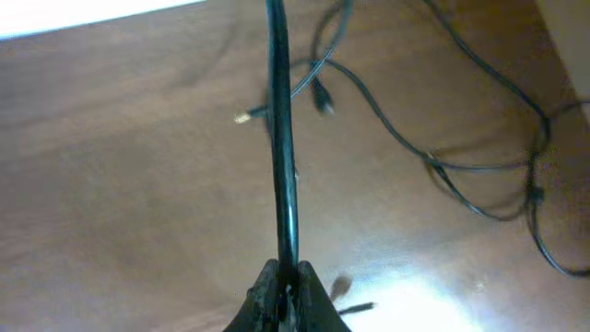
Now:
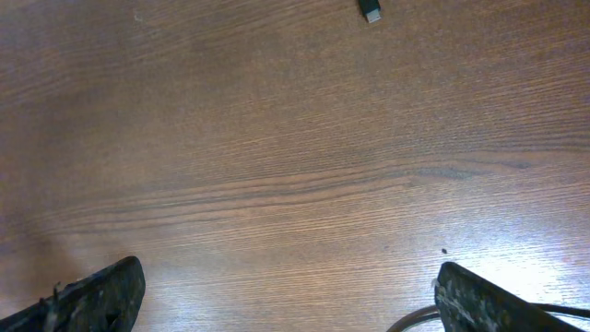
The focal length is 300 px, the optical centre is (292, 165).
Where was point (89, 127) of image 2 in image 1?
[30, 288]
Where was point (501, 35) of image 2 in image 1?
[371, 181]
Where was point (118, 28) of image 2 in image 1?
[70, 189]
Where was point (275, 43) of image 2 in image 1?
[221, 196]
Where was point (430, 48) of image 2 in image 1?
[331, 192]
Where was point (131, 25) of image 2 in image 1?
[84, 186]
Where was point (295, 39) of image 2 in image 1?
[237, 191]
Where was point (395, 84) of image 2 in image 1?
[313, 218]
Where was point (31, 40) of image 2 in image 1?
out of view
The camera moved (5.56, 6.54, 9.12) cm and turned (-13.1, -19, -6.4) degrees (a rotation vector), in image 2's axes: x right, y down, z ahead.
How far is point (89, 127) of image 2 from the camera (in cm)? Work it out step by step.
Match in image 1: (30, 288)
Lens distortion: small
Without the rotation = (30, 288) rotated by (13.1, 19, 6.4) degrees = (172, 180)
Disparity in x = 172 − 89 = 83 px
Pixels from centre = 172 − 292 = -120 px
Depth = (focal length × move right − pixels from centre × move ahead) / disparity = (300 × 5.56 − (-120) × 9.12) / 83 = (1668 − (-1094.4)) / 83 = 2762.4 / 83 = 33.3 cm
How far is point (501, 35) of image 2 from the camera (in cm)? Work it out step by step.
Match in image 1: (371, 181)
Lens distortion: small
Without the rotation = (371, 181) rotated by (13.1, 19, 6.4) degrees = (496, 125)
Disparity in y = 125 − 35 = 90 px
Pixels from centre = 125 − 165 = -40 px
Depth = (focal length × move down − pixels from centre × move ahead) / disparity = (300 × 6.54 − (-40) × 9.12) / 90 = (1962 − (-364.8)) / 90 = 2326.8 / 90 = 25.9 cm
